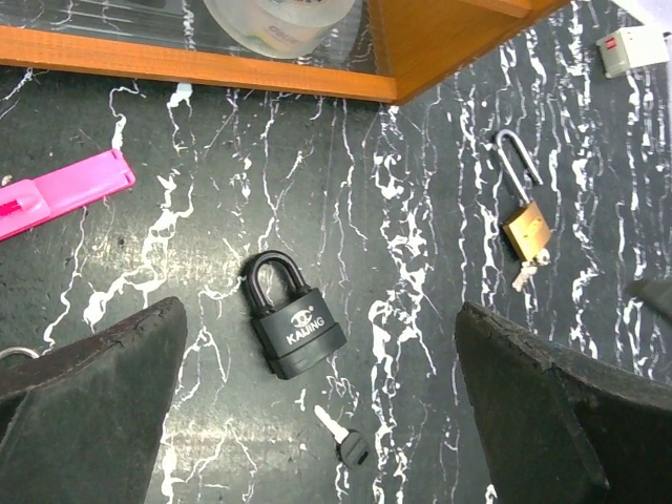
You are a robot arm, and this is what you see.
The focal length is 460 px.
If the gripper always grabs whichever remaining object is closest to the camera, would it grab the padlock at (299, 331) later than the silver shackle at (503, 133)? No
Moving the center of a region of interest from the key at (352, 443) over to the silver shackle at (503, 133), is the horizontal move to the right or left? Right
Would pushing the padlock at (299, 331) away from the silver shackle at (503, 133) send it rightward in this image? No
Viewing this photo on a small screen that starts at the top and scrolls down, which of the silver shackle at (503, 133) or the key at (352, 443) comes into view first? The silver shackle
